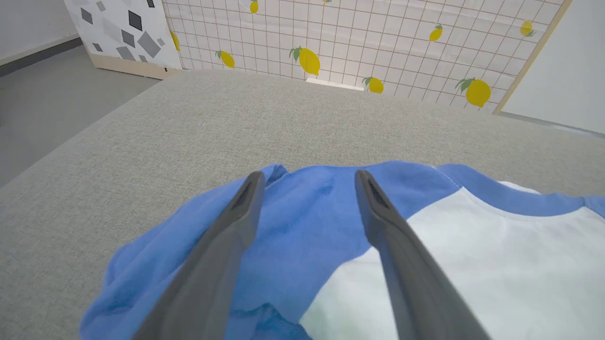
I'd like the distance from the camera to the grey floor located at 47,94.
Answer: 0.963 m
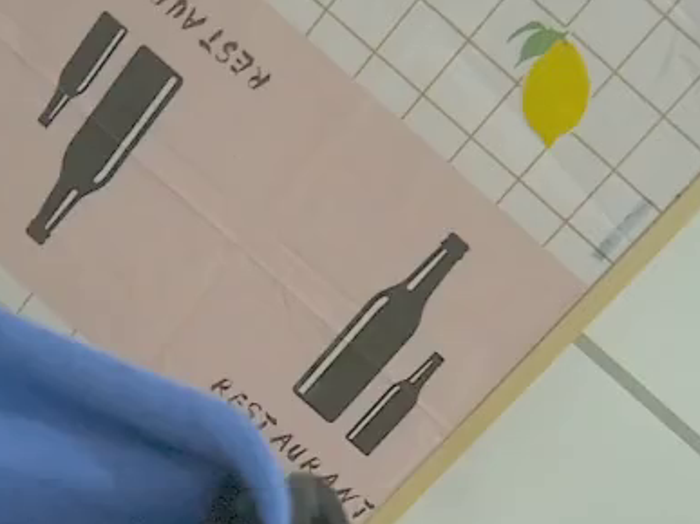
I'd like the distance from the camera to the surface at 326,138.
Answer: 0.728 m
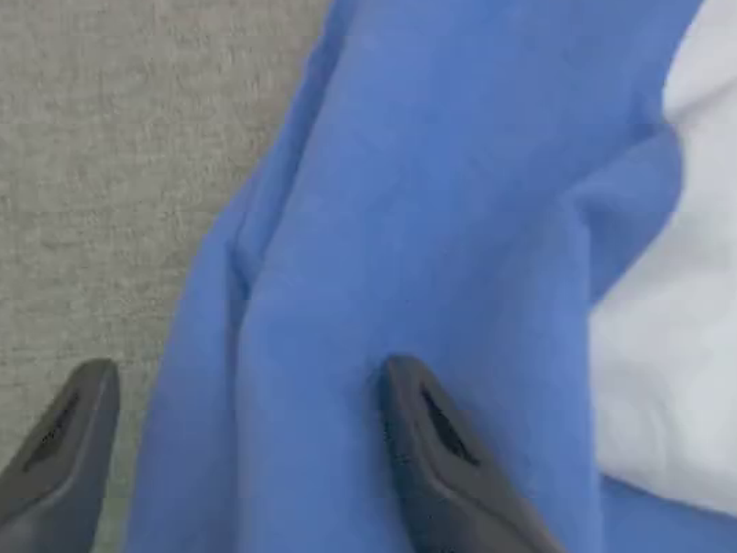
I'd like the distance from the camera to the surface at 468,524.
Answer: 0.077 m
